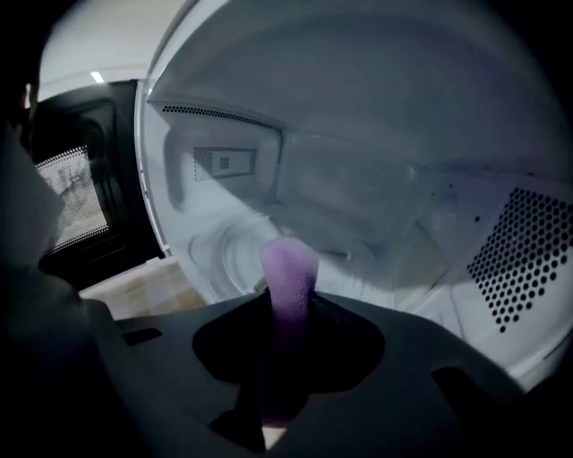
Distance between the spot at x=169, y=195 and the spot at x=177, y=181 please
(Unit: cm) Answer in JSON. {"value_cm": 2.4}
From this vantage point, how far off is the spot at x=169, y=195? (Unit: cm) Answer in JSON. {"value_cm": 15.5}
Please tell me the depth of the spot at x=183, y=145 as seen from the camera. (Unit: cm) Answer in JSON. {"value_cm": 14.0}
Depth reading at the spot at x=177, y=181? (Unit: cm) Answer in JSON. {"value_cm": 15.9}
